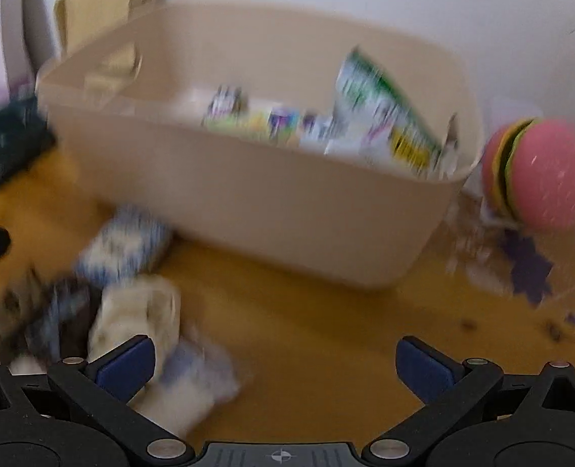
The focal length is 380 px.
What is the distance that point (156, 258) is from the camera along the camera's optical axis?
250 millimetres

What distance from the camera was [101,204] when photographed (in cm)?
28.1

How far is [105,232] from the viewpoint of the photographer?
25.5 cm

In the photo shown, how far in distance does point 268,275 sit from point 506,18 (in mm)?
311

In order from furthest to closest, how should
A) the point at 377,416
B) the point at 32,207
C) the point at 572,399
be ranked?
the point at 32,207, the point at 377,416, the point at 572,399

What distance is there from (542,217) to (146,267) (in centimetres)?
28.2

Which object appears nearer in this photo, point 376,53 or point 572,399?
point 572,399

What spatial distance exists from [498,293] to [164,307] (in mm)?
233

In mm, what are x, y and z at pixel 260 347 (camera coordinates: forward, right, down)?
(218, -16, 68)

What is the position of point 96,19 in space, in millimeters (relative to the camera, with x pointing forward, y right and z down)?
(383, -245, -279)

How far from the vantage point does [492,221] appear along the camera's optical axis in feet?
0.968

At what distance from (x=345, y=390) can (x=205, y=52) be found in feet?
1.113

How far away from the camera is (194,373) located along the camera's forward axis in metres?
0.199

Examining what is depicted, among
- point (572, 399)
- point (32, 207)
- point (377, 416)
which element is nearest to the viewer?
point (572, 399)

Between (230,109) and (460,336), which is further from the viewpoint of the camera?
(230,109)

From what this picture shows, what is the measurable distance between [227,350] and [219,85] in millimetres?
281

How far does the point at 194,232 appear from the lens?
0.250m

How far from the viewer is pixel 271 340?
221 mm

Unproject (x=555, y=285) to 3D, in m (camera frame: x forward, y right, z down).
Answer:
(0.255, 0.225, 0.042)

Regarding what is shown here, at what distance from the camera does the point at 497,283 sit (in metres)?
0.254

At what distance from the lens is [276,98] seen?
1.202ft

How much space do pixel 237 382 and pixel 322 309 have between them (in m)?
0.072

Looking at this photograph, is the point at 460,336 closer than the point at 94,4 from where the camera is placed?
Yes
